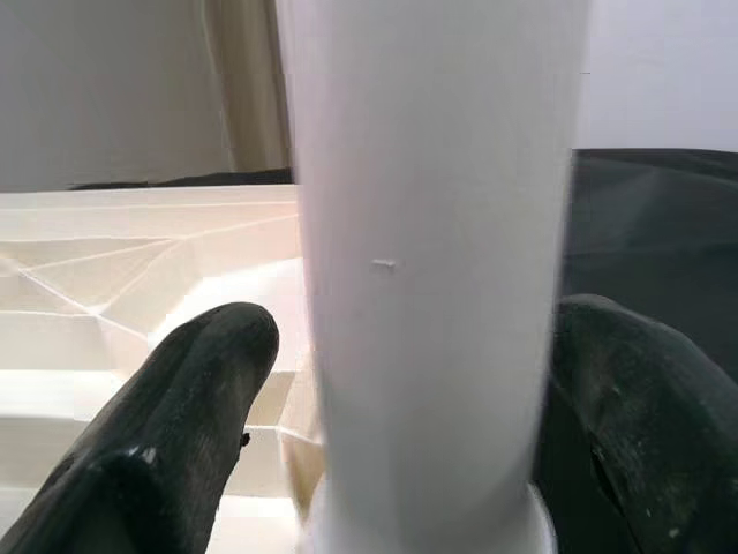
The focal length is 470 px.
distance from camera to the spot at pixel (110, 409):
6 cm
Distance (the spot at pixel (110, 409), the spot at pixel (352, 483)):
4 cm
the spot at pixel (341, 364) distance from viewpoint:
7 cm
